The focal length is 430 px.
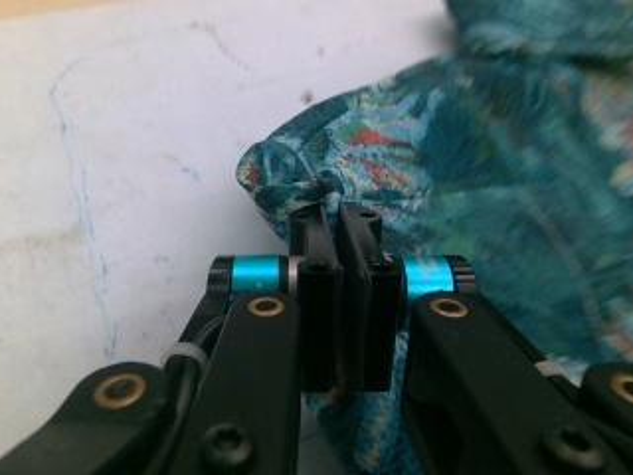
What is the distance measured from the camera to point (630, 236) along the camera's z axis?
0.144 metres

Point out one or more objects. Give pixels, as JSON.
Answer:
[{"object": "cloth", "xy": [309, 173]}]

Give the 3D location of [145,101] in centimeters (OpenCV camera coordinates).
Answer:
(-6.7, -5.3, 16.4)

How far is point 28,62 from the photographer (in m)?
0.170

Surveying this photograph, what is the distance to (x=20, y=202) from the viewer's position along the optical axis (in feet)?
0.436

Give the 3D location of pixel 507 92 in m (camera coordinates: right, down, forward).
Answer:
(0.072, -0.055, 0.165)

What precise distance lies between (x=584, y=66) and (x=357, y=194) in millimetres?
131

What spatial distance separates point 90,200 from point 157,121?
0.137 feet

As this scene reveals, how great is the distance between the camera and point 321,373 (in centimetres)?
8.6

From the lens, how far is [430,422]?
2.89 inches

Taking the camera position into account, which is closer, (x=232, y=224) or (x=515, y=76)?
(x=232, y=224)

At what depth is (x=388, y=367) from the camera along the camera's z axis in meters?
0.086

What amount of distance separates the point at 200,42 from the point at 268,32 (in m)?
0.032

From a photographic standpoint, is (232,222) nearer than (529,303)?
No

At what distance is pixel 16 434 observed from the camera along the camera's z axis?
9.8cm

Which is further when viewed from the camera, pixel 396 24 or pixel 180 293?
pixel 396 24

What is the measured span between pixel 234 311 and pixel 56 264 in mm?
81

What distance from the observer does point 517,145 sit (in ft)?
0.518
